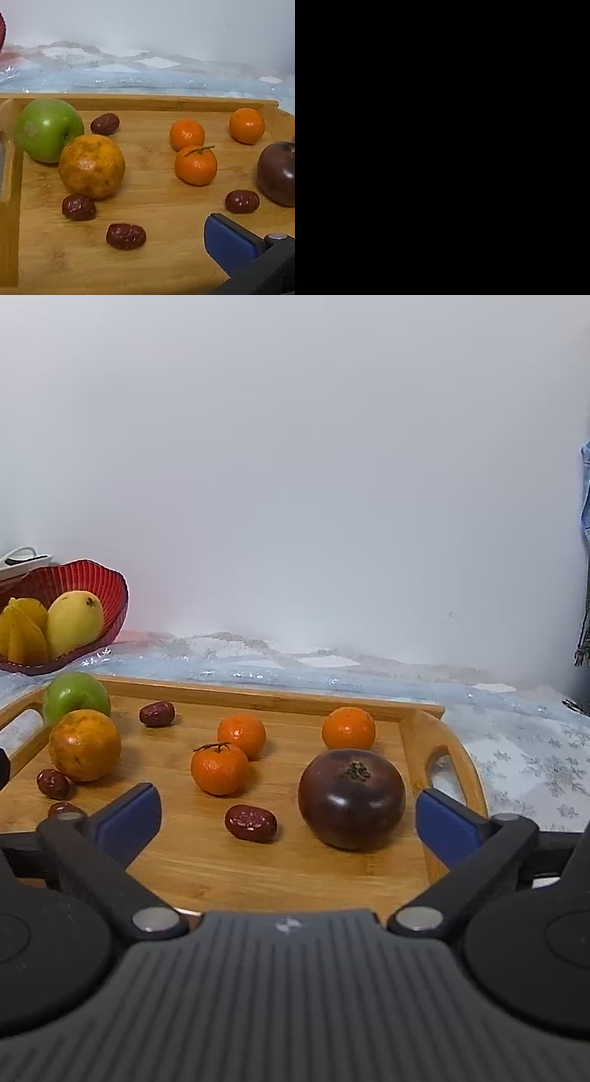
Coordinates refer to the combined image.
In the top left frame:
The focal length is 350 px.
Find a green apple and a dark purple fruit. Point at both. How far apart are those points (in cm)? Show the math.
Green apple: pixel (48, 129), depth ≈ 29.2 cm
Dark purple fruit: pixel (288, 173), depth ≈ 27.9 cm
Gap across the image ≈ 21.6 cm
Depth gap = 29.2 - 27.9 = 1.3 cm
Straight-line distance = sqrt(gap across the image^2 + depth gap^2) = sqrt(21.6^2 + 1.3^2) = 21.6 cm
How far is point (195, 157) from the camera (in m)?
0.303
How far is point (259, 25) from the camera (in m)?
0.699
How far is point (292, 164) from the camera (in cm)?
28.1
